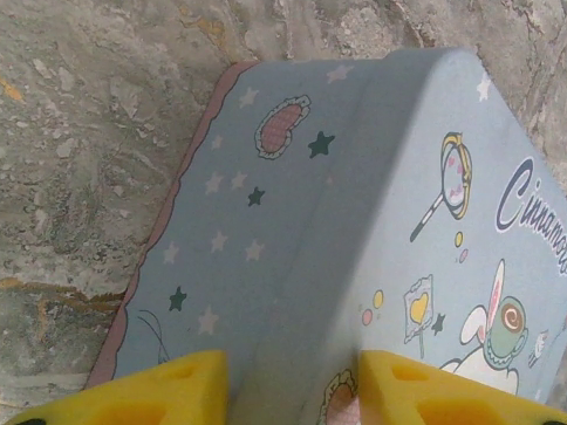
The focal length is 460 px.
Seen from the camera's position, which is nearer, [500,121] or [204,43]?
[500,121]

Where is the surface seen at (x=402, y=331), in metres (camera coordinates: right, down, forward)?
(0.025, 0.025, 0.098)

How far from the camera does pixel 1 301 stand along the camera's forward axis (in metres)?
0.11

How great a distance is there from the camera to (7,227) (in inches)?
4.37

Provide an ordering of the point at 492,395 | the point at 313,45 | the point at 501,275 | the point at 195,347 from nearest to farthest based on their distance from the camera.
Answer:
the point at 492,395 → the point at 195,347 → the point at 501,275 → the point at 313,45

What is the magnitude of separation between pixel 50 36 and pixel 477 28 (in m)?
0.22

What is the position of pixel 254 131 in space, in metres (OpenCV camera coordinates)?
(-0.007, -0.021, 0.116)

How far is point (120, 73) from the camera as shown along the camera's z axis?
121mm

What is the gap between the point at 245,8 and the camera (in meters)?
0.14

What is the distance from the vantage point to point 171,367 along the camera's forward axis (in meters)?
0.08

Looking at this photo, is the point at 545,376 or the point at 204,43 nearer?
the point at 204,43

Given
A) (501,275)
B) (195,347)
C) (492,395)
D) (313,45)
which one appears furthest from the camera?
(313,45)

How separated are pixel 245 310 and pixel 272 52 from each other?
95 mm

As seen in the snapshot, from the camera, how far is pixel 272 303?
0.09 m

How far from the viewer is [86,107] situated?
11.7 cm

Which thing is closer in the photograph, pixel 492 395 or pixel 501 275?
pixel 492 395

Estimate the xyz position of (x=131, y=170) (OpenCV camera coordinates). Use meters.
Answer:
(-0.043, -0.012, 0.130)

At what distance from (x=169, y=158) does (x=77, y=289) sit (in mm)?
45

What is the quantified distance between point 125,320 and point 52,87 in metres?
0.07

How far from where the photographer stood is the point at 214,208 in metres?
0.12

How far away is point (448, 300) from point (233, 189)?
5.8 centimetres

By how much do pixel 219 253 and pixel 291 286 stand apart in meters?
0.03

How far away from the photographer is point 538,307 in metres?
0.15
